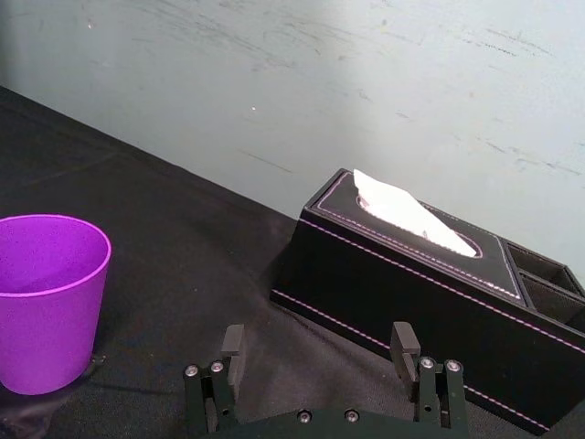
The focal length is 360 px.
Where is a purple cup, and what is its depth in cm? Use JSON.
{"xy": [53, 255], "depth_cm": 20.5}
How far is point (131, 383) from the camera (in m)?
0.21
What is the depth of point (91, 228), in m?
0.20
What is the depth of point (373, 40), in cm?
57.1
